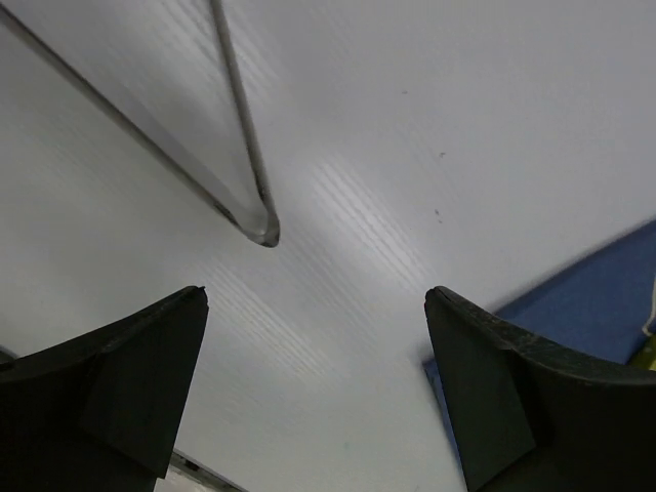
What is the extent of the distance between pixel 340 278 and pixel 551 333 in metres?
0.20

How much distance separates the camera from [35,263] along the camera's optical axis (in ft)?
0.67

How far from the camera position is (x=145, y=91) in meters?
0.19

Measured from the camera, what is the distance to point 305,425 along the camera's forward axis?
0.29 m

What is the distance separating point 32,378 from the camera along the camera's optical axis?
6.7 centimetres

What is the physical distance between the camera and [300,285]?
0.839 feet

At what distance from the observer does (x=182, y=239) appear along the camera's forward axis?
223 mm

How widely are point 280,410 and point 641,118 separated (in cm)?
34.6

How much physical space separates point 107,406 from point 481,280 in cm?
27.1

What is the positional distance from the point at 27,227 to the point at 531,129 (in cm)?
30.6

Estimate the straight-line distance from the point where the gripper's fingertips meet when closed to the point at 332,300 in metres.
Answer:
0.12

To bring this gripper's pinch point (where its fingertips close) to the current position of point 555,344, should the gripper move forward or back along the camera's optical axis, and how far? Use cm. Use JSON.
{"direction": "back", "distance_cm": 5.8}

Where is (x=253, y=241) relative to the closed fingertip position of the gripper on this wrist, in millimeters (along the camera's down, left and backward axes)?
(-22, 40, -87)

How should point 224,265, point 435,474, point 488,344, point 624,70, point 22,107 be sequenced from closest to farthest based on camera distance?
point 488,344, point 22,107, point 224,265, point 624,70, point 435,474

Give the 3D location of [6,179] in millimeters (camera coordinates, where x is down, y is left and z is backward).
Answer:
(-34, 154, -189)

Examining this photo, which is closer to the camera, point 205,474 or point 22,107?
point 22,107

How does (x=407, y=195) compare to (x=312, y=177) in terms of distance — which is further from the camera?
(x=407, y=195)

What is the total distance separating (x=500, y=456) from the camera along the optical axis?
0.287 ft

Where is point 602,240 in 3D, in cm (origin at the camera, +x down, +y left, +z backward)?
(-0.9, -22.6, -33.1)

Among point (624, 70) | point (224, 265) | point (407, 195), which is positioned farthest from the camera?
point (624, 70)

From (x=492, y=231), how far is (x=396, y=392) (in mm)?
143

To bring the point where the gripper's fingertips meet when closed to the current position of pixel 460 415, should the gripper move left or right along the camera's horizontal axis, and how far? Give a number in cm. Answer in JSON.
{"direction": "right", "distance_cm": 4.3}

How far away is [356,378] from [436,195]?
0.14 meters

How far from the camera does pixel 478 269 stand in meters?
0.30

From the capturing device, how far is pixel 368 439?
0.32m

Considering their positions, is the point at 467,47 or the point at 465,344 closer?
the point at 465,344

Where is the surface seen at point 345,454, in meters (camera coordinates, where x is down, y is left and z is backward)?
(0.161, -0.012, -0.317)
